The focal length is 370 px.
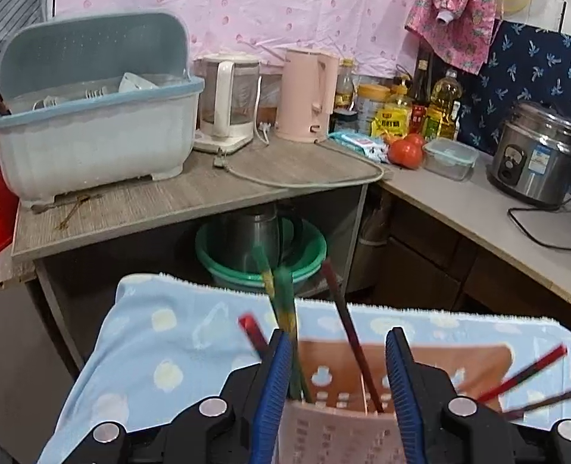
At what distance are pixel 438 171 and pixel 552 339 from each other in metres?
0.607

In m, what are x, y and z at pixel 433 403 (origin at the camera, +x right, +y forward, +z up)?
(0.035, 0.078, -0.042)

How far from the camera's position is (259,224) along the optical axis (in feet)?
2.870

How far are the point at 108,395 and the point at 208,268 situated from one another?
52.1 cm

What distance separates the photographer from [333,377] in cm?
27.9

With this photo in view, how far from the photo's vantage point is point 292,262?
970 mm

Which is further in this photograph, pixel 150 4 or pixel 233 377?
pixel 150 4

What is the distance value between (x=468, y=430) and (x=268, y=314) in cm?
40.1

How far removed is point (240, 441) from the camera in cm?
7.2

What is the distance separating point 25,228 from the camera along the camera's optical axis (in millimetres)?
500

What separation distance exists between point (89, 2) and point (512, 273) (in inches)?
43.85

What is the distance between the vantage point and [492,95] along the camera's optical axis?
110.7 centimetres

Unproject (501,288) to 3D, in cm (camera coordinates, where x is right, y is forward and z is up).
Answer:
(48.4, 72.0, -12.8)

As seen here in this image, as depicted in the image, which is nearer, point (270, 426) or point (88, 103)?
point (270, 426)

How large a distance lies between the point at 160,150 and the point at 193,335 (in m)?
0.365

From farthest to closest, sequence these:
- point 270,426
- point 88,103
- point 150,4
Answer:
1. point 150,4
2. point 88,103
3. point 270,426

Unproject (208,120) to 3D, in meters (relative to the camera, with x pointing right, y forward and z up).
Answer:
(-0.188, 0.830, 0.263)

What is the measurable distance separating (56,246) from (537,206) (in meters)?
1.099

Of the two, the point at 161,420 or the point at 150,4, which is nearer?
the point at 161,420

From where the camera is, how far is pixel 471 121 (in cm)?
123.7

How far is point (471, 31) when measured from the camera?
1010mm

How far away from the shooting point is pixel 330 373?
277mm

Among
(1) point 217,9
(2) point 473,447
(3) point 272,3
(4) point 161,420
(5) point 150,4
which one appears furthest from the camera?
(3) point 272,3
